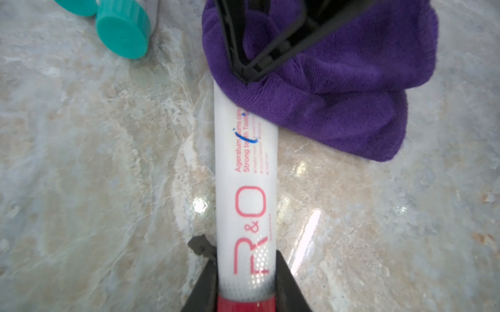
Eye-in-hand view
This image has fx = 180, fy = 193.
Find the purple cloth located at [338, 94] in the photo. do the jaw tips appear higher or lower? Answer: The jaw tips are lower in the photo.
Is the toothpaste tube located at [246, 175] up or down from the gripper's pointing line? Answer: To aim directly at the toothpaste tube located at [246, 175], the end effector must shift, in its own frame, up.
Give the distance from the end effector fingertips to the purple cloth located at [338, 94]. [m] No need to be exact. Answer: The separation between the fingertips and the purple cloth located at [338, 94] measures 0.11 meters.
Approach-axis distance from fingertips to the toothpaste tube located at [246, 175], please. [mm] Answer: The approach-axis offset between the TCP and the toothpaste tube located at [246, 175] is 11 millimeters.
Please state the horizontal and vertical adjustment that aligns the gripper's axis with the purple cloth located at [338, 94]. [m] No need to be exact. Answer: The in-plane displacement from the gripper axis to the purple cloth located at [338, 94] amounts to 0.06 meters right and 0.07 meters up.
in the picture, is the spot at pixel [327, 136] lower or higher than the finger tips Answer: The spot at pixel [327, 136] is higher in the picture.
